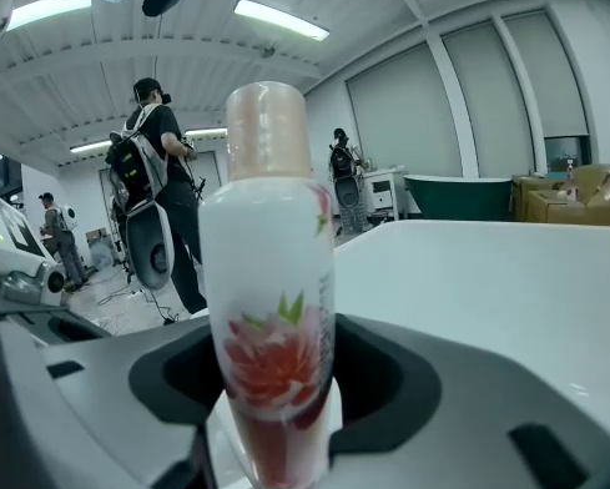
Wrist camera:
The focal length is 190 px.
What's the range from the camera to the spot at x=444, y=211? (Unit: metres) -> Its depth is about 1.995 metres.
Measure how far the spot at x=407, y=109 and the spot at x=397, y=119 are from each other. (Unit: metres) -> It's about 0.234 metres.
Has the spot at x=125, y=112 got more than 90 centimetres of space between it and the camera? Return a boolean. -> True
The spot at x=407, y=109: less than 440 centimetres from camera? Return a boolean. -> True
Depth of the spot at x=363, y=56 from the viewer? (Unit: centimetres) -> That's 234.9 centimetres.
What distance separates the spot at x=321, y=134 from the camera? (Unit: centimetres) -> It's roughly 366.1 centimetres from the lens.
